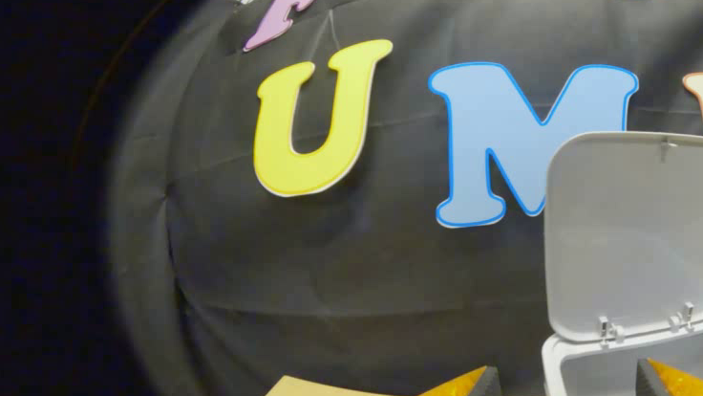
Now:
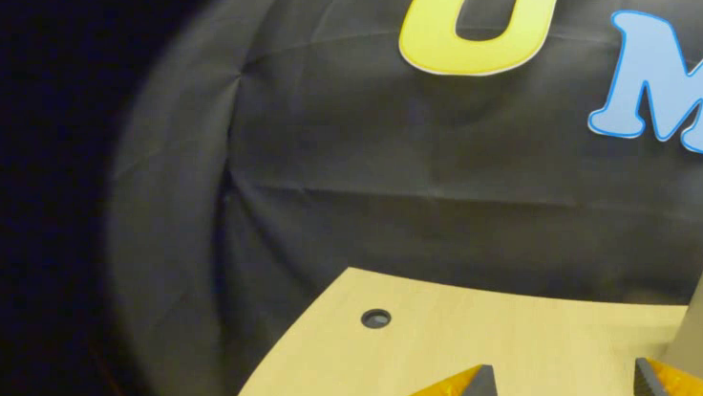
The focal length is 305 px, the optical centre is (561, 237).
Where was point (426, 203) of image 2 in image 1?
[321, 321]
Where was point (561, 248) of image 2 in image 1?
[455, 353]
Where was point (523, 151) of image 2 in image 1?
[383, 260]
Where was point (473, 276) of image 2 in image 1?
[386, 386]
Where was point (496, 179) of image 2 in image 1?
[368, 292]
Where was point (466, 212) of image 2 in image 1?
[355, 327]
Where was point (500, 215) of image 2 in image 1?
[384, 327]
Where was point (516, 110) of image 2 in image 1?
[365, 217]
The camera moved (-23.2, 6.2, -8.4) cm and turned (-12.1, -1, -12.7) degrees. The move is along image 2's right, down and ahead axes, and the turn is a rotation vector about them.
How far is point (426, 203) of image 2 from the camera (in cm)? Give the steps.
Match in image 1: (321, 321)
Lens distortion: too large to triangulate
Estimated depth ≈ 58.1 cm
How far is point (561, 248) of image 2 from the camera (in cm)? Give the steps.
Match in image 1: (455, 353)
Lens distortion: too large to triangulate
Estimated depth ≈ 65.0 cm
